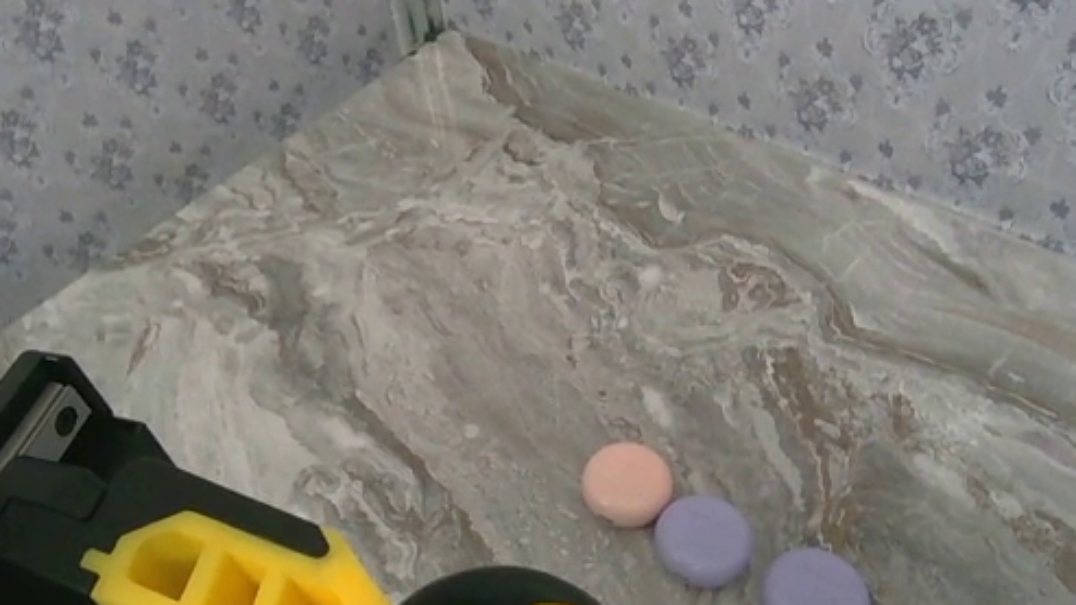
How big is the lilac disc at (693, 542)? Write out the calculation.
True size: about 4.8 cm
Opposite edges: (655, 542), (751, 542)
Size in pixels = 751 - 655 = 96 px
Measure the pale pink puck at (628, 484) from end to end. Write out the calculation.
True size: about 4.8 cm
Opposite edges: (587, 464), (667, 504)
Size in pixels = sqrt((667 - 587)^2 + (504 - 464)^2) = 89 px
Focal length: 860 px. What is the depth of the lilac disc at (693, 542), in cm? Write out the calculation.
Depth = focal length * true size / size in pixels = 860 * 4.8 / 96 = 43.0 cm
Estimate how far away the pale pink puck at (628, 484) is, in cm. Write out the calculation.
Depth = focal length * true size / size in pixels = 860 * 4.8 / 89 = 46.4 cm
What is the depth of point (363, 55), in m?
0.892
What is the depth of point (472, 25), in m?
0.870
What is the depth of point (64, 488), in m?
0.146
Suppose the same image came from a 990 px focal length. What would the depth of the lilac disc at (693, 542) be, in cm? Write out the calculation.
Depth = focal length * true size / size in pixels = 990 * 4.8 / 96 = 49.5 cm
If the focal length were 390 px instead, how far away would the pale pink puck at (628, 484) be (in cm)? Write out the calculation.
Depth = focal length * true size / size in pixels = 390 * 4.8 / 89 = 21.0 cm
